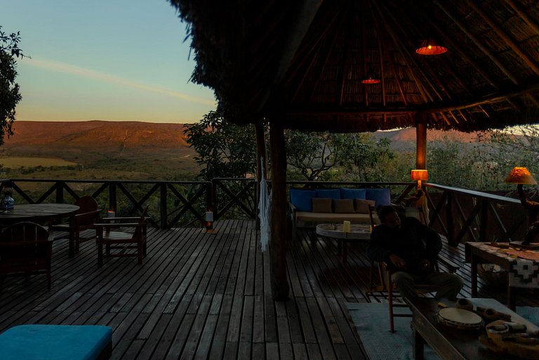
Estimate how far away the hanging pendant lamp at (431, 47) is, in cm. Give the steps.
Opposite edges: (415, 50), (447, 49)
Actual span ~ 35.6 cm
Span in pixels = sqrt((447 - 415)**2 + (50 - 49)**2) = 32 px
Focal length ~ 410 px
Depth = focal length * actual span / span in pixels = 410 * 35.6 / 32 = 456.1 cm
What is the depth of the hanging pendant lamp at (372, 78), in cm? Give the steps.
Opposite edges: (360, 80), (380, 80)
Actual span ~ 29.6 cm
Span in pixels = 380 - 360 = 20 px
Depth = focal length * actual span / span in pixels = 410 * 29.6 / 20 = 606.8 cm
